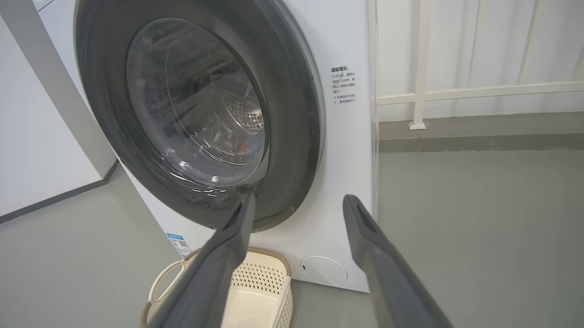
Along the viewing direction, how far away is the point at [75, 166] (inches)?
~50.0 inches
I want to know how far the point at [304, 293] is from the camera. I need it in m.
~0.529 metres
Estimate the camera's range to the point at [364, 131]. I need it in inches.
~12.4 inches
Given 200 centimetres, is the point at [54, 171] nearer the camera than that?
yes
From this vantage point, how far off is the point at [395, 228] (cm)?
~65.0 centimetres
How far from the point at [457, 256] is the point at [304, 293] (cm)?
~38.1 centimetres
